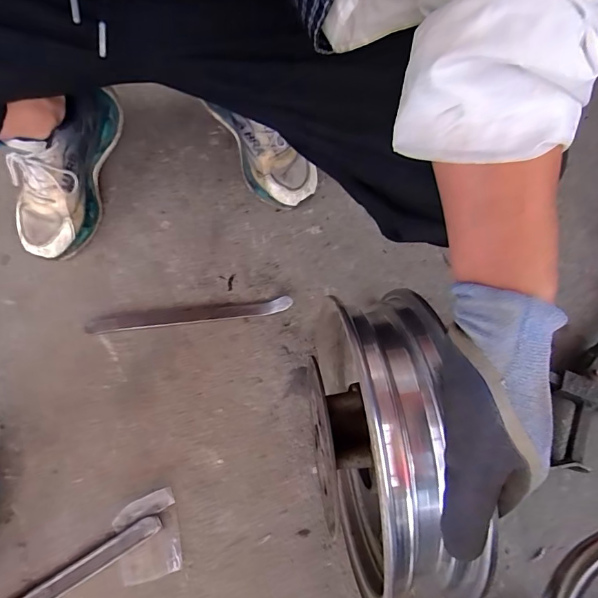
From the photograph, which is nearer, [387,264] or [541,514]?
[541,514]

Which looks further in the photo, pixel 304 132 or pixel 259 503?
pixel 259 503

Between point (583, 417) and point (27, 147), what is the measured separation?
696mm

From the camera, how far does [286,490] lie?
47.3cm

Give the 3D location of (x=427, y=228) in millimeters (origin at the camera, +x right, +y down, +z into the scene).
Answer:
(101, -56, 315)

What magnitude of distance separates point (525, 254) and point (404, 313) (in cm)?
12.9

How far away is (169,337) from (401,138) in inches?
15.30

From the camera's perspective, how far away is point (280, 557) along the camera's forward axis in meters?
0.450

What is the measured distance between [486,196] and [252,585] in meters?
0.457

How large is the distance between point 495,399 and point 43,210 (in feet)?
1.862

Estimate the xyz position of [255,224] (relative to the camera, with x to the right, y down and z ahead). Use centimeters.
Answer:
(-6.2, -10.8, 58.1)

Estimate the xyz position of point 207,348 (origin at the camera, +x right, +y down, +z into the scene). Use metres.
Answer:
(-0.120, 0.066, 0.528)

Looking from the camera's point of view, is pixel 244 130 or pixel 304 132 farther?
pixel 244 130

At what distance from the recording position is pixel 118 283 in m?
0.553

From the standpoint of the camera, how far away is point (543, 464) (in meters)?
0.214

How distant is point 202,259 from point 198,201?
0.325 ft

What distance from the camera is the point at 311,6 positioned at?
234 millimetres

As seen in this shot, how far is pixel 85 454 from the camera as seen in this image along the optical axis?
0.479 meters

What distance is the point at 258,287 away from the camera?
0.553 meters

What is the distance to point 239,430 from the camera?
493mm

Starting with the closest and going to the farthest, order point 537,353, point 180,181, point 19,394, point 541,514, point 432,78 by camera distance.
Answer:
point 537,353 < point 432,78 < point 541,514 < point 19,394 < point 180,181

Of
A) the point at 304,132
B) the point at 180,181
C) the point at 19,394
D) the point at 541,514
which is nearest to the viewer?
the point at 304,132

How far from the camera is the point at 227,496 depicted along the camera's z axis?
1.538 ft
